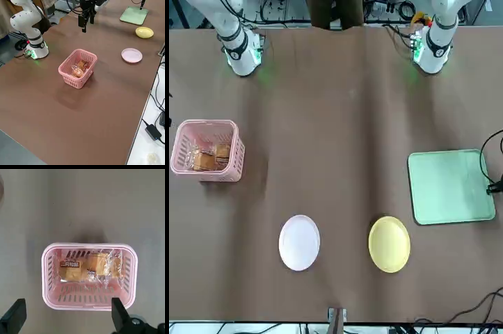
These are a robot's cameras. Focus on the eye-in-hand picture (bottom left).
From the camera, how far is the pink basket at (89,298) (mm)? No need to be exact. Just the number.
498
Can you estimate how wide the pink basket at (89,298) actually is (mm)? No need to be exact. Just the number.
280
